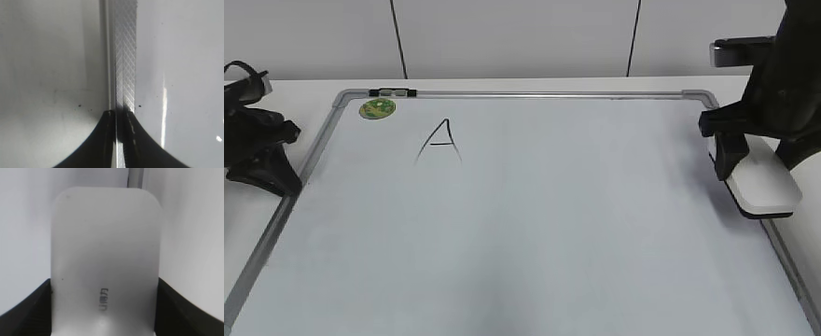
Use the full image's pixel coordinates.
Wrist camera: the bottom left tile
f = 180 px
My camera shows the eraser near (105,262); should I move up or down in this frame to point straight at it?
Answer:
up
